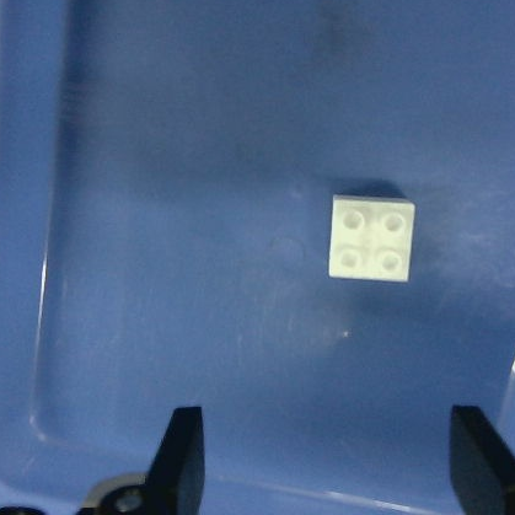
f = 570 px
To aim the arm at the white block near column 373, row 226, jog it 2.3 cm right and 4.8 cm up.
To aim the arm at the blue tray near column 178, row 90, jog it 6.0 cm left and 10.6 cm up.
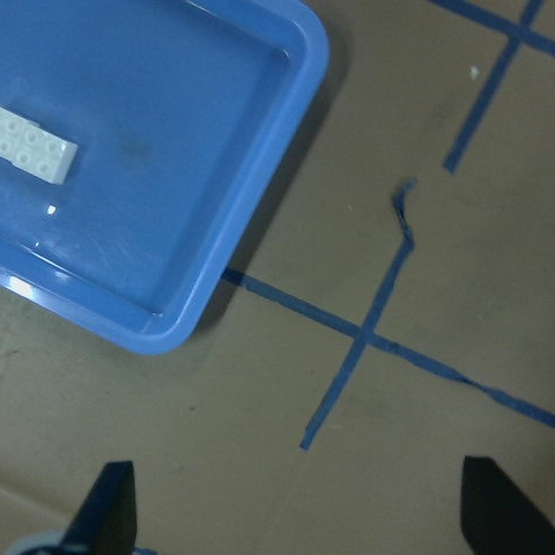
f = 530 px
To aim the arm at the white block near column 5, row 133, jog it 19.1 cm left and 14.0 cm up.
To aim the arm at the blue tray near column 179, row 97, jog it 6.8 cm left and 16.7 cm up.
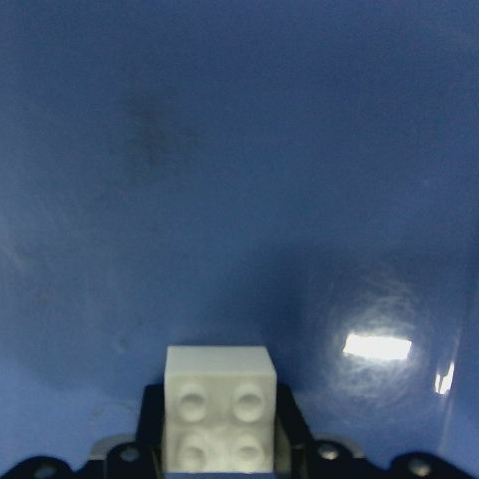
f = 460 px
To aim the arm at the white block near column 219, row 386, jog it 0.3 cm left and 1.8 cm up.
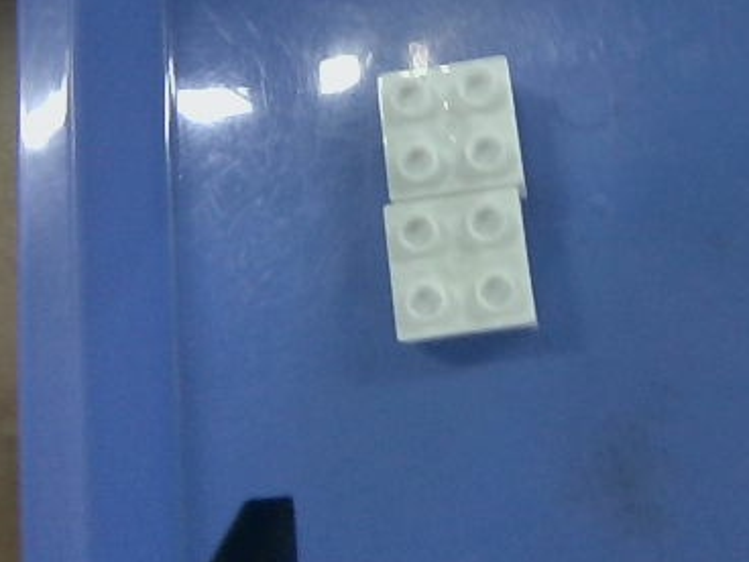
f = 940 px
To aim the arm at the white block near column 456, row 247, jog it 2.4 cm left and 3.7 cm up.
